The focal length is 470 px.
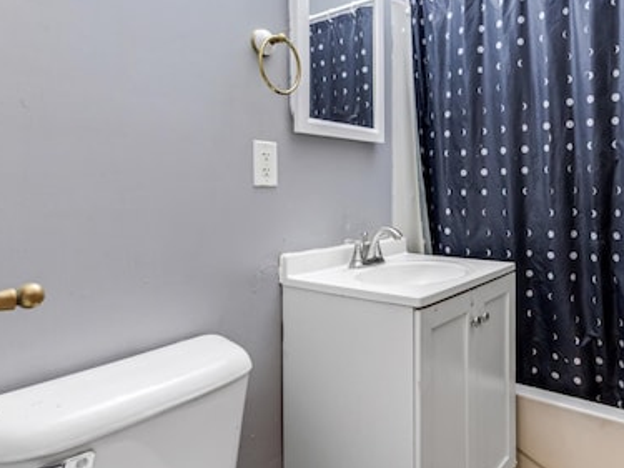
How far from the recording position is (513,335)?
1561 millimetres

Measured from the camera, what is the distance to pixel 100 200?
1055 mm

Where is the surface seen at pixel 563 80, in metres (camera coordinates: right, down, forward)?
(0.88, -0.54, 1.49)

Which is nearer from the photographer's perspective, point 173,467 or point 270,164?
point 173,467

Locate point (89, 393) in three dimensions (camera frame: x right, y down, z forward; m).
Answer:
(-0.37, 0.27, 0.89)

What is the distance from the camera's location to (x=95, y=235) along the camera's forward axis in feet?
3.45

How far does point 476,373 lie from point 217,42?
46.0 inches

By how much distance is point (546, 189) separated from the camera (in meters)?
1.54

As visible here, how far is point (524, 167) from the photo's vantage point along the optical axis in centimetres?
160

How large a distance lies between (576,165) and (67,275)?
4.88 feet

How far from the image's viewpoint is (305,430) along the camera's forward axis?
53.0 inches

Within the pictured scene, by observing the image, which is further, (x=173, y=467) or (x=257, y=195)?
(x=257, y=195)

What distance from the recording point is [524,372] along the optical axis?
168 centimetres

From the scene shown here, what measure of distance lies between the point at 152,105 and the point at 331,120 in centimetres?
57

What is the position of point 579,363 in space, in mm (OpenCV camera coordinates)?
(947, 458, 1525)

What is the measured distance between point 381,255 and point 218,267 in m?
0.62

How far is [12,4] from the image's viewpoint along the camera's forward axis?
928 mm

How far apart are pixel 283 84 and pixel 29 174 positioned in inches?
26.5

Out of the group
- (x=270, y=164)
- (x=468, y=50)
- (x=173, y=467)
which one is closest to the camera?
(x=173, y=467)

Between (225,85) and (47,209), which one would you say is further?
(225,85)

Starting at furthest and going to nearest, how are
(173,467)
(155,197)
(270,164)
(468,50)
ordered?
(468,50) → (270,164) → (155,197) → (173,467)

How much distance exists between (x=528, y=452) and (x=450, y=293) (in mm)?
889

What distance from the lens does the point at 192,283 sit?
1.21 m
